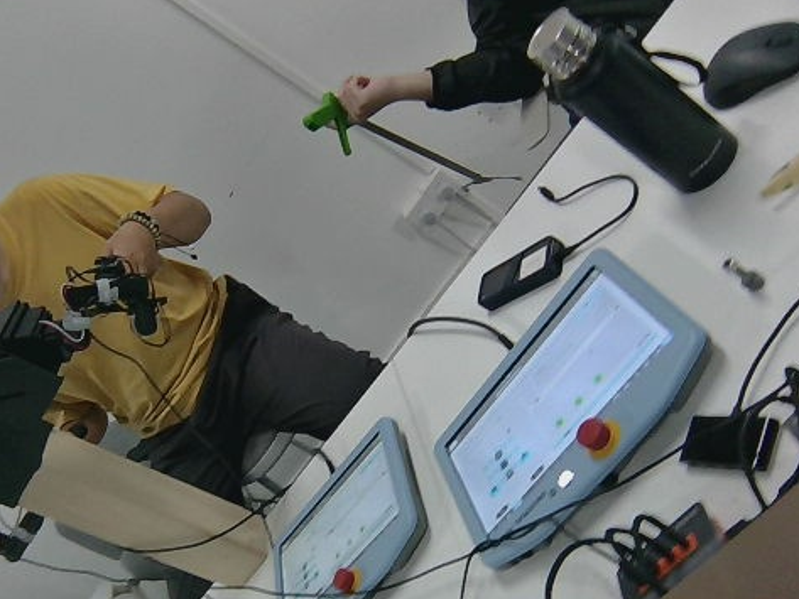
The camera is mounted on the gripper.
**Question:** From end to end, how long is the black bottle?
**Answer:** 23.2 cm.

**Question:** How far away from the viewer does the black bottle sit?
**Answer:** 70.3 cm.

